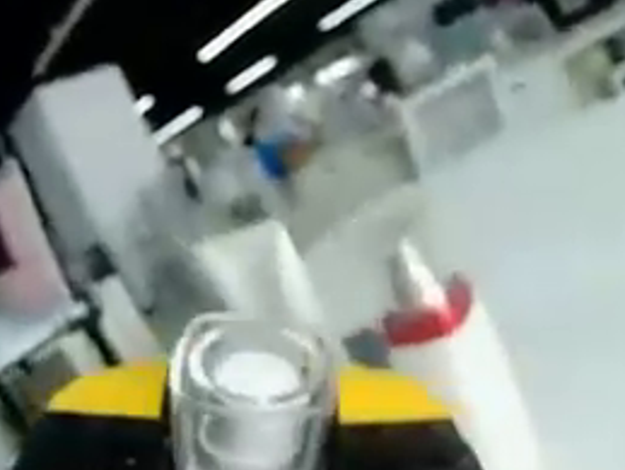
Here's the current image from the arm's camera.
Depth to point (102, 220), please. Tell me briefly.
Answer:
3.71 m or so.
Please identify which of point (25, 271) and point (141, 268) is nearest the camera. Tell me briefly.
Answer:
It's point (25, 271).
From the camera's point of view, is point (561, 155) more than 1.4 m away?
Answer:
Nope
